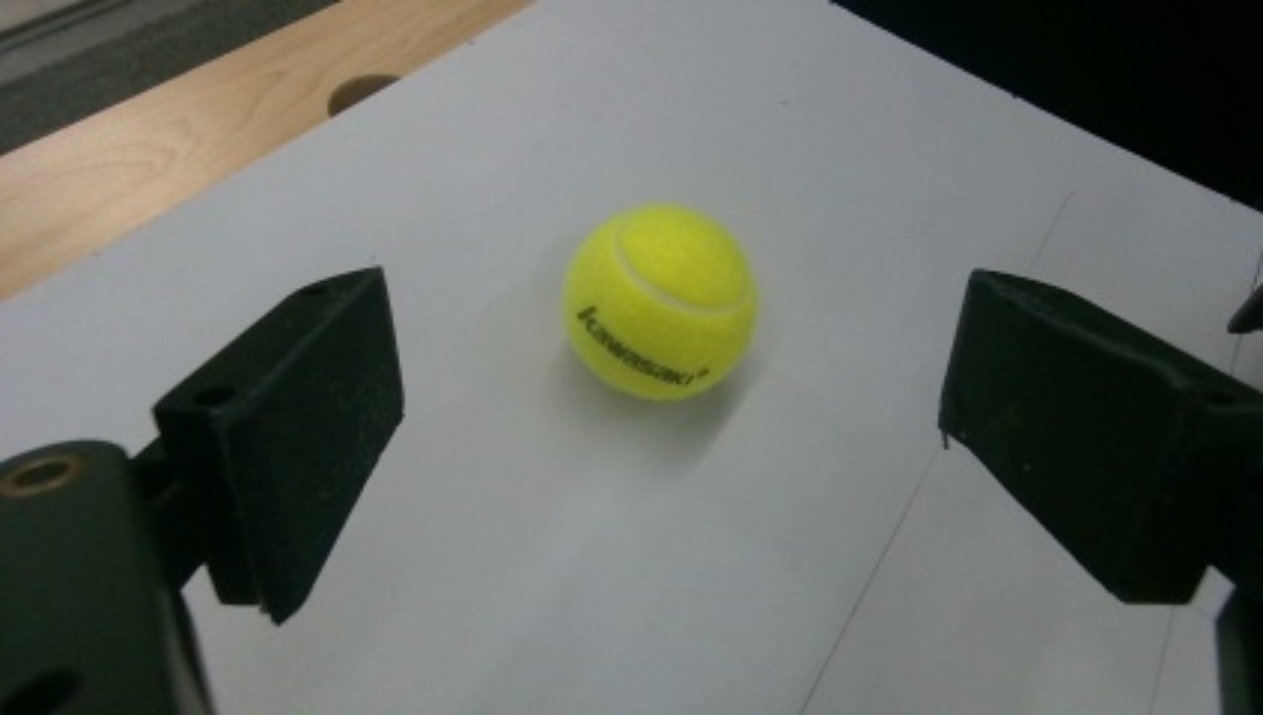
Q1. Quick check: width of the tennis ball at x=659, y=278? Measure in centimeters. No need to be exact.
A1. 6

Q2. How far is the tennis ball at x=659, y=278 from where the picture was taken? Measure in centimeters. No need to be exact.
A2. 19

